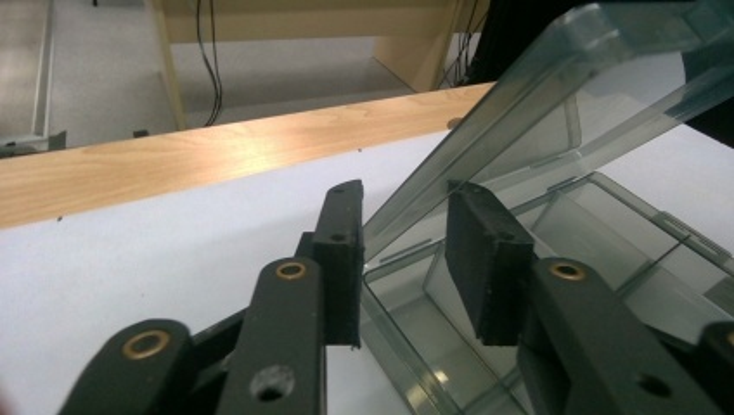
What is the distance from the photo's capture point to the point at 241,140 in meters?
0.323

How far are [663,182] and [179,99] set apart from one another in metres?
1.471

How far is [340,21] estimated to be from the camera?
1396mm

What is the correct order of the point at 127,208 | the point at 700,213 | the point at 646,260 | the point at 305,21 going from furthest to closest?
1. the point at 305,21
2. the point at 700,213
3. the point at 127,208
4. the point at 646,260

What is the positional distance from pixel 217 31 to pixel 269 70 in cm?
64.9

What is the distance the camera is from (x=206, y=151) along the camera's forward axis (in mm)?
306

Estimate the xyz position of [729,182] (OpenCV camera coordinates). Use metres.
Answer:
(0.337, -0.022, 0.345)

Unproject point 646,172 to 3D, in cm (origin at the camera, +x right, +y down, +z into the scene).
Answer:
(25.8, -3.2, 34.1)

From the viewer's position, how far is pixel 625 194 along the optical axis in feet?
0.766

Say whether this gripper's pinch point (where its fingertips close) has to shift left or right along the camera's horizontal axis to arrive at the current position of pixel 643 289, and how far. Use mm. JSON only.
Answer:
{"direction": "right", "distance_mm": 135}

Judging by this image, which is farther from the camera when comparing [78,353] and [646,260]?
[646,260]

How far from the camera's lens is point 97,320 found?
17.4 cm

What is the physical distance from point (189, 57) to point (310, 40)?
27.69 inches

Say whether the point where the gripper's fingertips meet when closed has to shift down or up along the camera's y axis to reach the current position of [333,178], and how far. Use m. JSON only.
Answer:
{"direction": "up", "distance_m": 0.027}

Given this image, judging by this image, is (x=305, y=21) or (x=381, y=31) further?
(x=381, y=31)

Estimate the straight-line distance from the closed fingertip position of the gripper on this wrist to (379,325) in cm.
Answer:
5.8

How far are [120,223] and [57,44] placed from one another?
2.273 meters

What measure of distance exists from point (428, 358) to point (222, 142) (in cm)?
24.1

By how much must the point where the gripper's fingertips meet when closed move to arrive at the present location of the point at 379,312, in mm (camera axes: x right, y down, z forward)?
(-5, 36, 40)

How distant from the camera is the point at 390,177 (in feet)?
0.934

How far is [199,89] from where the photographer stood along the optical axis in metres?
1.657

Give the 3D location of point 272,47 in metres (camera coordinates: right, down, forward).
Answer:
(-0.516, -0.886, 2.079)

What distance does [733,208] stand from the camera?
0.314 meters

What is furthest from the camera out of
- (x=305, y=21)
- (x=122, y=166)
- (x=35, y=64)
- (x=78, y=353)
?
(x=35, y=64)

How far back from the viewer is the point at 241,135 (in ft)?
1.078

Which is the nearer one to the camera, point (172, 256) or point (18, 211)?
point (172, 256)

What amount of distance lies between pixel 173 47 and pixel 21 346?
214.0cm
